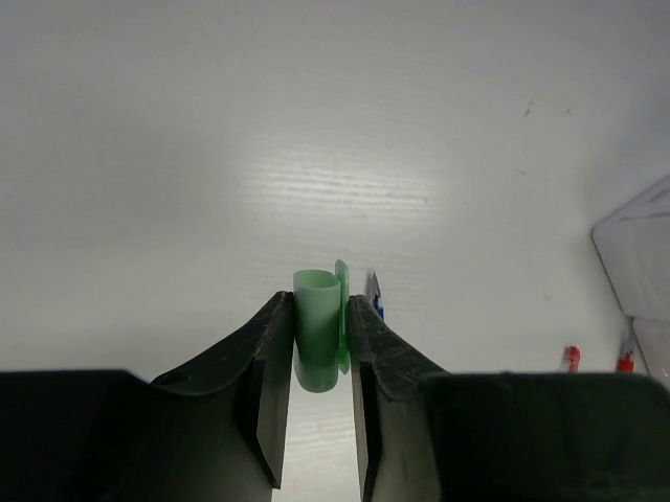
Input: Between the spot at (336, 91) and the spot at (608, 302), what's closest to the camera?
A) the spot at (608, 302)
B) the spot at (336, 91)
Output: B)
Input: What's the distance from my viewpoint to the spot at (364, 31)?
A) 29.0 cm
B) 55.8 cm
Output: A)
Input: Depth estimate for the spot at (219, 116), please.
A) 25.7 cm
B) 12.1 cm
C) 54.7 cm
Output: A)
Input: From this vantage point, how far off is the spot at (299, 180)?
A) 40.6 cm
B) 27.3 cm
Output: B)
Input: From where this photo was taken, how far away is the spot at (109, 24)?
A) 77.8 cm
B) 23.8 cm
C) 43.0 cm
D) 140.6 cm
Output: B)
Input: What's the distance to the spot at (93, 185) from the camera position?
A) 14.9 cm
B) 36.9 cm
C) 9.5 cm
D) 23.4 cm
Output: D)
